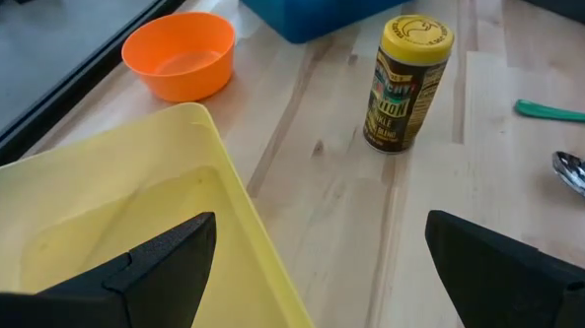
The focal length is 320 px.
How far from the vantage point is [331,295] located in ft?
0.721

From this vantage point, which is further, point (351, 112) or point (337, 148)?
point (351, 112)

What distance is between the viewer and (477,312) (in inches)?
3.18

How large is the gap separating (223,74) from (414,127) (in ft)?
0.658

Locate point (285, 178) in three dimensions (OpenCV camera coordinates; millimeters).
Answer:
(-6, 13, 282)

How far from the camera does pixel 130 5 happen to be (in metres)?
2.290

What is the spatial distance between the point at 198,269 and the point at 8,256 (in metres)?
0.250

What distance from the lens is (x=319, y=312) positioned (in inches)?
8.41

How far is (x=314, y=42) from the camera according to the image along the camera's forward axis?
0.404m

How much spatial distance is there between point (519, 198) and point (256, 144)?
230mm

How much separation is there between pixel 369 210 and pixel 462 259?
17.4 centimetres

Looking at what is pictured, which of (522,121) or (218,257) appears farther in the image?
(522,121)

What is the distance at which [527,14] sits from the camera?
42.4 cm

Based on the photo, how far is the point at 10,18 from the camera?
7.369ft

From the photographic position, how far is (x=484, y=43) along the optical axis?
1.271 ft

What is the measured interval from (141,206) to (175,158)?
5.0cm

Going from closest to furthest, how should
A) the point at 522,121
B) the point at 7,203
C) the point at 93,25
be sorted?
the point at 7,203 < the point at 522,121 < the point at 93,25

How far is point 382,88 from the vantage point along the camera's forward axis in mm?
246

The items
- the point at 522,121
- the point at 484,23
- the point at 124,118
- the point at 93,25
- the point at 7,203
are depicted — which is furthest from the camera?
the point at 93,25

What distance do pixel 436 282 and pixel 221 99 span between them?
26.6 centimetres

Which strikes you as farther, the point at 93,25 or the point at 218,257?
the point at 93,25

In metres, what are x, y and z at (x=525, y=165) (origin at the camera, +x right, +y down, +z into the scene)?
(0.204, 0.002, 0.277)

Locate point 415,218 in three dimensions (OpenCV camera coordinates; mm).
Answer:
(98, 43, 252)
